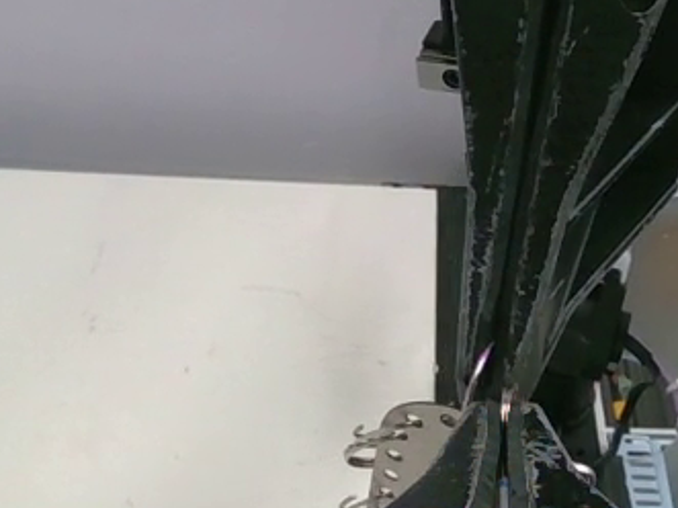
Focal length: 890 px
Q: If I drew a straight line from point (224, 138) to point (437, 193), how long would it be in metres?
A: about 0.211 meters
Q: When you look at this photo, can you tell me which of the two, point (482, 504) or point (35, 453), is positioned farther away from the camera that took it?
A: point (35, 453)
Q: How far is point (224, 138) from where the picture was taken in metres?
A: about 0.882 meters
